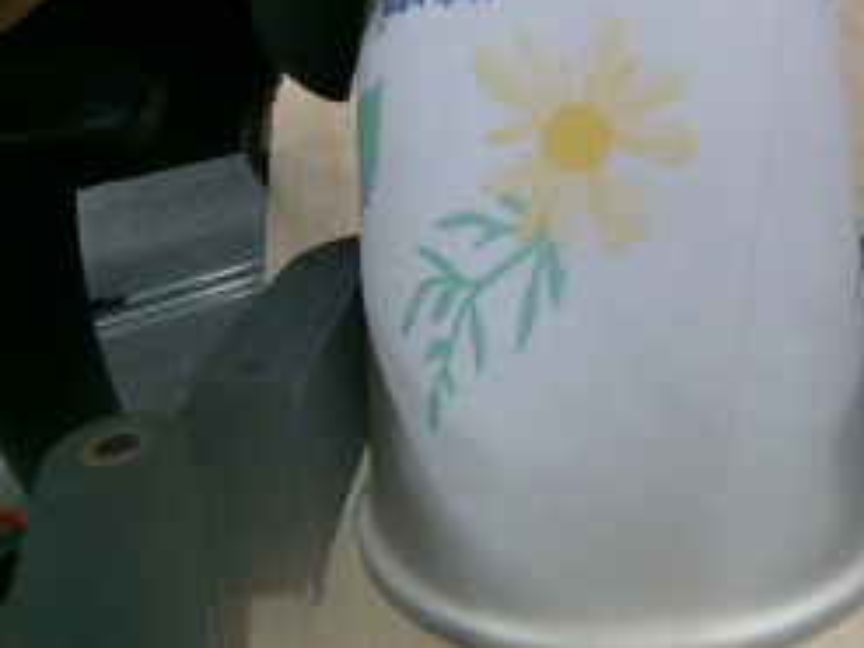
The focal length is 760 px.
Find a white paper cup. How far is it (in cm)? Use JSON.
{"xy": [631, 506], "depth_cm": 5.9}
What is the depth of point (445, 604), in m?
0.064
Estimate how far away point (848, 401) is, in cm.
6.5
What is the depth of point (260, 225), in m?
1.415
